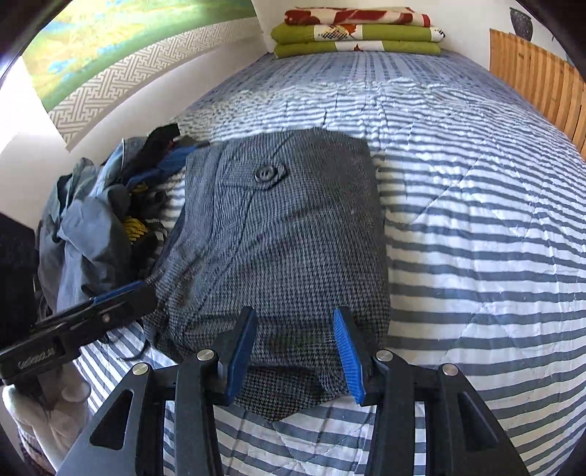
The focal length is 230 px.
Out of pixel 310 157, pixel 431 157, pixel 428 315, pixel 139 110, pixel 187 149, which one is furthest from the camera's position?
pixel 139 110

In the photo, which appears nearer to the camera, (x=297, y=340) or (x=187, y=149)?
(x=297, y=340)

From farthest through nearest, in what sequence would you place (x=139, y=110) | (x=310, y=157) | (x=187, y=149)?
(x=139, y=110) > (x=187, y=149) > (x=310, y=157)

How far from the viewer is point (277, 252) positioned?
149 mm

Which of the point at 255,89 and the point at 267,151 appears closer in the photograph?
the point at 267,151

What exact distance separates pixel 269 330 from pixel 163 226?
9.56 inches

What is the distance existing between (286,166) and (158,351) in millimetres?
221

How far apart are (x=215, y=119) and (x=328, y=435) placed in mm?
620

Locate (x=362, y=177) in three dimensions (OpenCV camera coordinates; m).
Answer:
(0.061, -0.067, 0.188)

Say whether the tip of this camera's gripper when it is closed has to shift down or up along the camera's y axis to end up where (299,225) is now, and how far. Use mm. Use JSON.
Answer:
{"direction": "up", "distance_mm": 55}

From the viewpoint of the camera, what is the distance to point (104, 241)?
189mm

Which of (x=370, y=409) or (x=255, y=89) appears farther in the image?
(x=255, y=89)

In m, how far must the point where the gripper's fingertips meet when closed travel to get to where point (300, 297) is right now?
0.011

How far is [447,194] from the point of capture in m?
0.192

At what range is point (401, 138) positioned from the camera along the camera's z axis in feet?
0.834

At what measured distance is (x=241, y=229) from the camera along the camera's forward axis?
6.63 inches

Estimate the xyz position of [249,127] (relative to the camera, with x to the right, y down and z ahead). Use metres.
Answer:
(-0.081, -0.235, 0.373)

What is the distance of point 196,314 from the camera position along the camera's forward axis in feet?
0.485

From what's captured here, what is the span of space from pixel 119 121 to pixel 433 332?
842 mm

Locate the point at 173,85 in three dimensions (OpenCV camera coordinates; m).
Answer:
(-0.448, -0.629, 0.581)

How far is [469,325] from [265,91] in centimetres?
65.6

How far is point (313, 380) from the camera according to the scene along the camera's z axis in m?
0.126

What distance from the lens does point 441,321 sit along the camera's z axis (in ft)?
0.455

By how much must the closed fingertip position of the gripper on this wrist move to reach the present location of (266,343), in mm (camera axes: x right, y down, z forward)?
(-18, 19, 2)

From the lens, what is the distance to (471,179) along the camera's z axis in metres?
0.193

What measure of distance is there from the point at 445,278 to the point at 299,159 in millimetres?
159

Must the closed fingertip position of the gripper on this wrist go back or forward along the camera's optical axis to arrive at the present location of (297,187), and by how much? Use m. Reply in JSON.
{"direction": "forward", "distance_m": 0.039}
